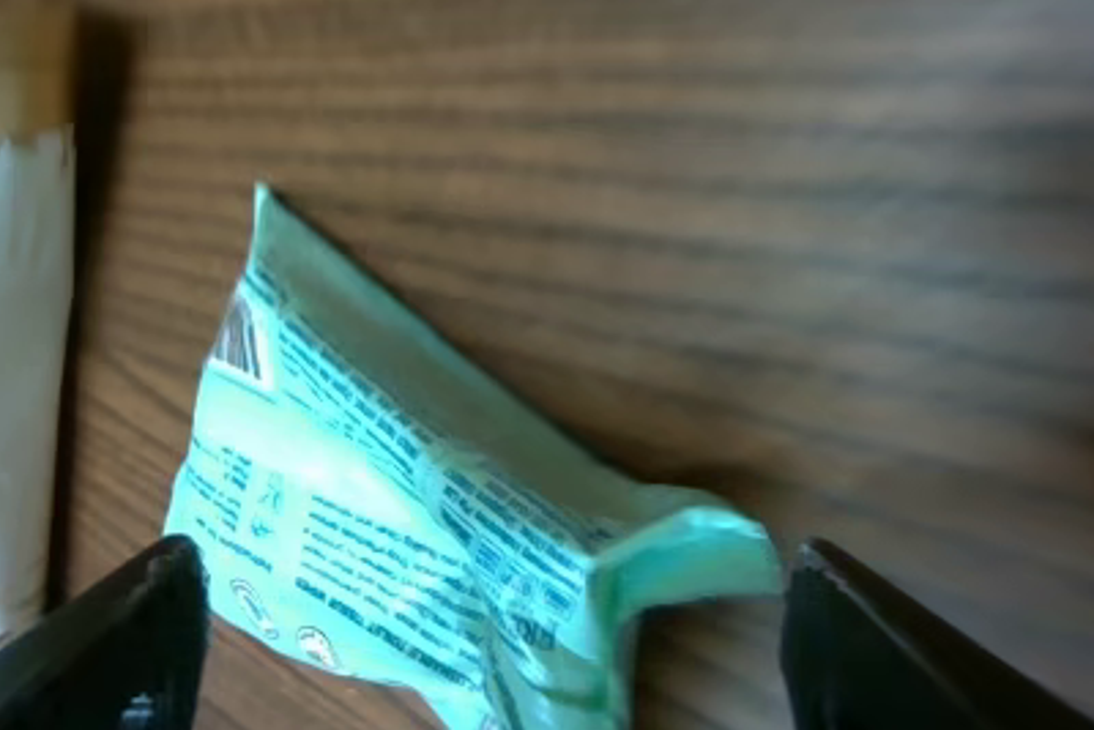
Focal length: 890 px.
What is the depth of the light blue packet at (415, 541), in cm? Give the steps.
Physical size ≈ 5.6 cm
Edges: (328, 669), (513, 398)
Size in the image = √((513 − 328)² + (669 − 398)²) = 328 px
Distance = focal length × physical size ÷ size in the image = 890 × 5.6 ÷ 328 = 15.2 cm
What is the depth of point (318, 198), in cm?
18.2
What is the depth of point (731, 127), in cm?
13.4
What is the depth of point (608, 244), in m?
0.146
